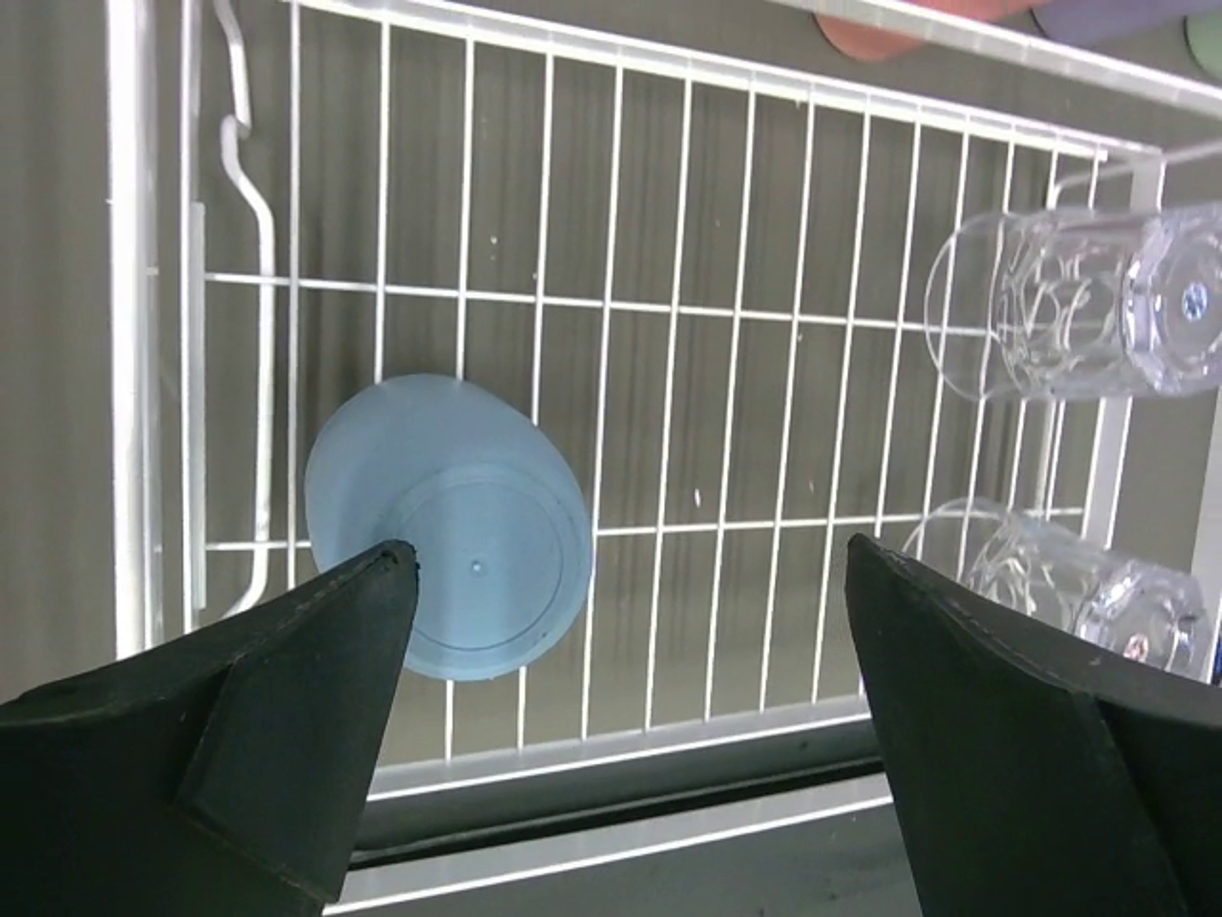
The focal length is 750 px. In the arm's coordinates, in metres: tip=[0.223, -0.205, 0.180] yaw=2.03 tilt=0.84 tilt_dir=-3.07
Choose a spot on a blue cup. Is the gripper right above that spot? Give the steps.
Blue cup: pixel (426, 459)
Spot straight below the gripper: (594, 537)
Gap right in the picture ≈ -0.035 m
Gap up in the picture ≈ 0.018 m
Picture right, in the arm's axes = (cos(yaw), sin(yaw)) = (cos(2.03), sin(2.03)) = (-0.443, 0.896)
Picture up, in the arm's axes = (-sin(yaw), cos(yaw)) = (-0.896, -0.443)
Move = gap right × picture right + gap up × picture up = -0.035 × (-0.443, 0.896) + 0.018 × (-0.896, -0.443) = (-0.001, -0.039) m
Goal = tip + move = (0.223, -0.205) + (-0.001, -0.039) = (0.222, -0.244) m
Length of the move = √((-0.001)² + (-0.039)²) = 0.039 m
Lined up (within 0.02 m)? 0.039 ≥ 0.02, so no
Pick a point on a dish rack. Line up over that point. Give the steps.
Dish rack: pixel (516, 218)
Spot straight below the gripper: (594, 537)
Gap right in the picture ≈ 0.020 m (as if seen from straight overhead; perspective puts the point's pixel left of the landing spot)
Gap up in the picture ≈ 0.098 m
Picture right, in the arm's axes = (cos(yaw), sin(yaw)) = (cos(2.03), sin(2.03)) = (-0.443, 0.896)
Picture up, in the arm's axes = (-sin(yaw), cos(yaw)) = (-0.896, -0.443)
Move = gap right × picture right + gap up × picture up = 0.020 × (-0.443, 0.896) + 0.098 × (-0.896, -0.443) = (-0.097, -0.025) m
Goal = tip + move = (0.223, -0.205) + (-0.097, -0.025) = (0.126, -0.230) m
Length of the move = √((-0.097)² + (-0.025)²) = 0.100 m
Lined up before moving (within 0.02 m)? 0.100 ≥ 0.02, so no
